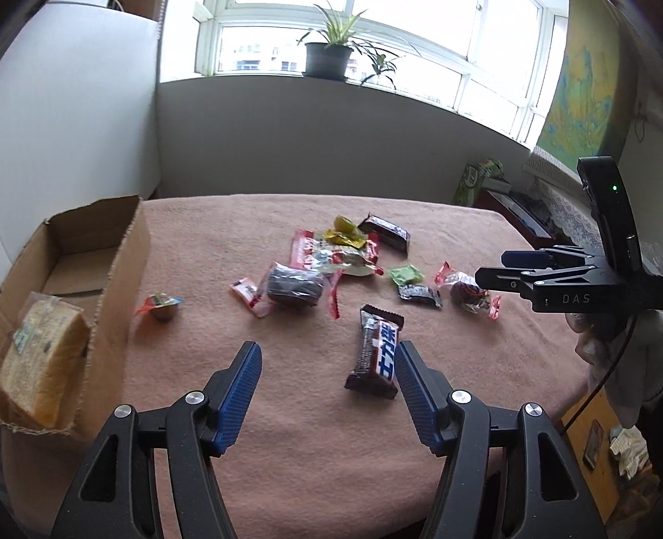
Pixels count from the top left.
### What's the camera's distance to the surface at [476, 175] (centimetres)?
Estimated at 86.1cm.

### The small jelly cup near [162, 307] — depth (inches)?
It's roughly 7.1in from the lens.

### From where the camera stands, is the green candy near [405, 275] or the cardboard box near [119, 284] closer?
It's the cardboard box.

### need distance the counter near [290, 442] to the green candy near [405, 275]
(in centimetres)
~20.9cm

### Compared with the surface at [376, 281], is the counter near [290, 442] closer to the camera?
Yep

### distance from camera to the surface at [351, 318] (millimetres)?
232mm from the camera.

